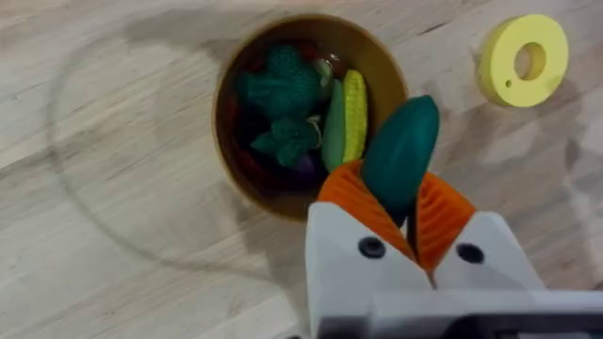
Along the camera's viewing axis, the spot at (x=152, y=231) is 12.4 inches out.
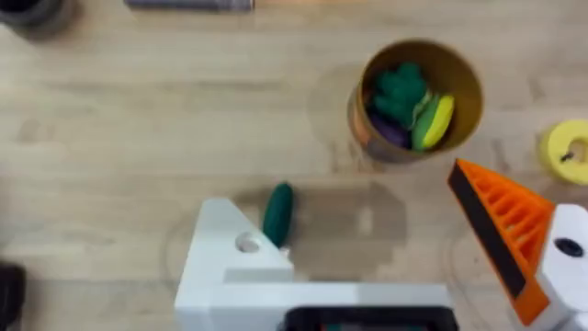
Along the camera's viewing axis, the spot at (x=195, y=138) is 18.5 inches out.
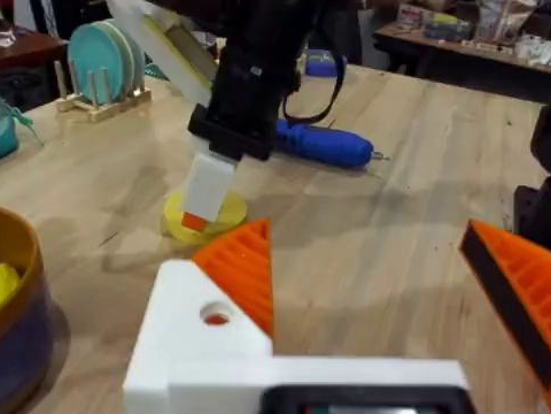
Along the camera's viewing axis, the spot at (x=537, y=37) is 63.6 inches out.
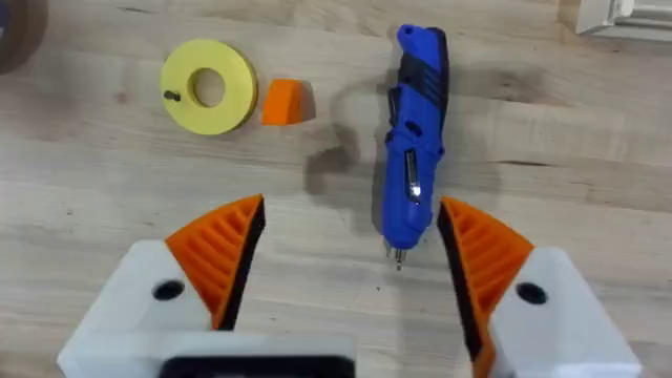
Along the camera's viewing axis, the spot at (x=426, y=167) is 13.9 inches out.
